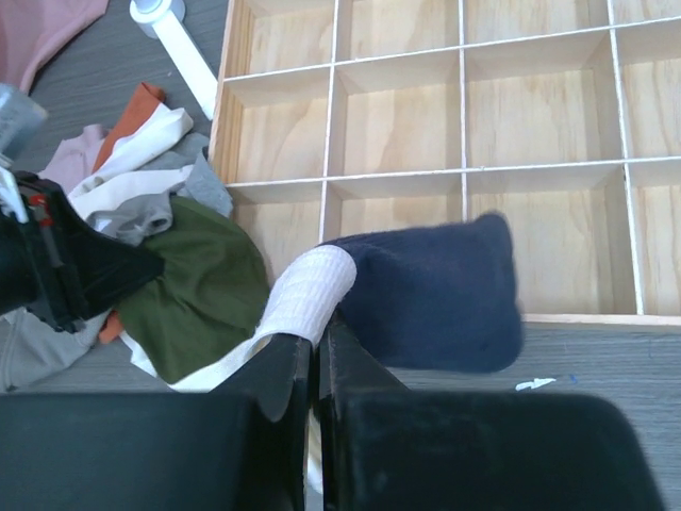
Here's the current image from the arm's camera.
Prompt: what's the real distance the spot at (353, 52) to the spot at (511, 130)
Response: 17.2 cm

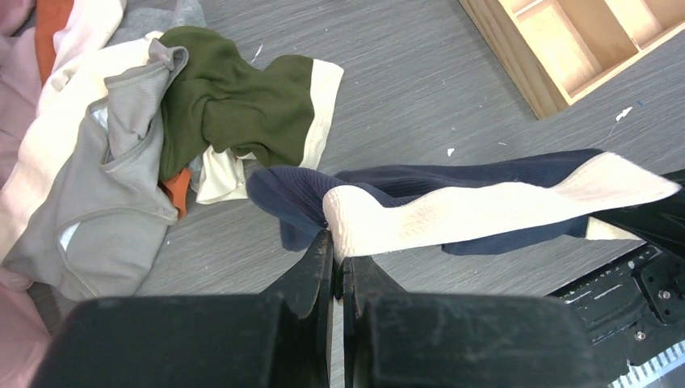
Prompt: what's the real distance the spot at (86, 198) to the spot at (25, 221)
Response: 5.7 cm

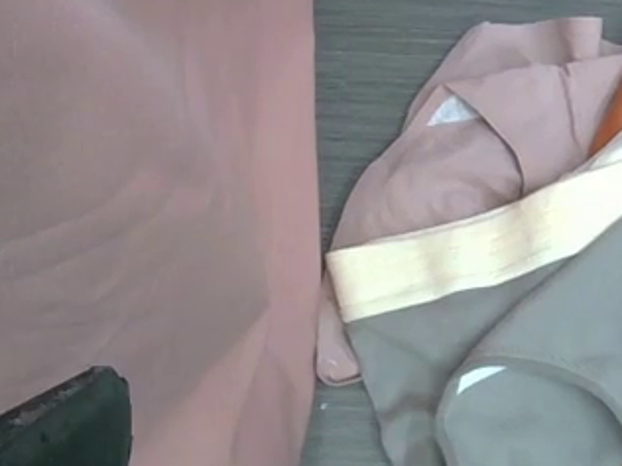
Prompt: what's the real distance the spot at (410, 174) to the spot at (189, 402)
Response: 18.3 cm

